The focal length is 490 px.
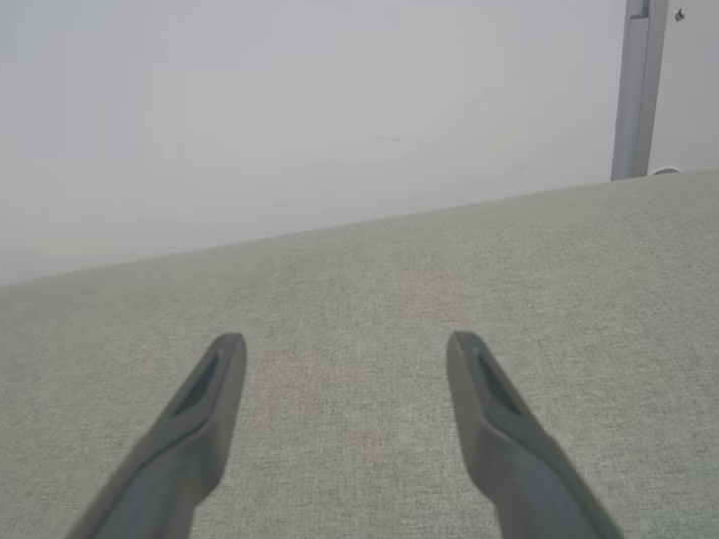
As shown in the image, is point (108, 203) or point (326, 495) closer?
point (326, 495)

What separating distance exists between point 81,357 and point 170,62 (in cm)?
35.3

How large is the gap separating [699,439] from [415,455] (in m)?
0.12

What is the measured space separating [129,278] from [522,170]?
463mm

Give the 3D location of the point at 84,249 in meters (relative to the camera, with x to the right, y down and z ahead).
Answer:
(-0.379, -0.028, 0.664)

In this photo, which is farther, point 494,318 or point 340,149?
point 340,149

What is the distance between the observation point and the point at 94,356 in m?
0.34

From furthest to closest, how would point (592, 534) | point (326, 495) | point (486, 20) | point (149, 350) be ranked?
1. point (486, 20)
2. point (149, 350)
3. point (326, 495)
4. point (592, 534)

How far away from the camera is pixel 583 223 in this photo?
36.7 centimetres

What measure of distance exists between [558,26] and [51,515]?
0.59 m

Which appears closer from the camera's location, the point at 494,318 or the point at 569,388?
the point at 569,388

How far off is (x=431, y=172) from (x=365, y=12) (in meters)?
0.20

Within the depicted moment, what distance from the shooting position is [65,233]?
0.65 m

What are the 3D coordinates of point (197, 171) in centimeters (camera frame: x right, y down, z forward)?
(-20.3, -12.4, 61.2)

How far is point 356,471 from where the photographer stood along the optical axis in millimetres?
229

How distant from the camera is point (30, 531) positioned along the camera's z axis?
23.4 centimetres

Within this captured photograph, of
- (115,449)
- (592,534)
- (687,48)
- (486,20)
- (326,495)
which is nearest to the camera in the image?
(592,534)

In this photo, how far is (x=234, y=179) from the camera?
0.62 meters

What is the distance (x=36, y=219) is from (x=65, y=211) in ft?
0.15

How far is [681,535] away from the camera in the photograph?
0.18 m

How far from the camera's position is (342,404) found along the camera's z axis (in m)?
0.26

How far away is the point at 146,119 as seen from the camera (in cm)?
57.3

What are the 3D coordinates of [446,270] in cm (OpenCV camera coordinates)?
(6.0, 0.1, 34.5)
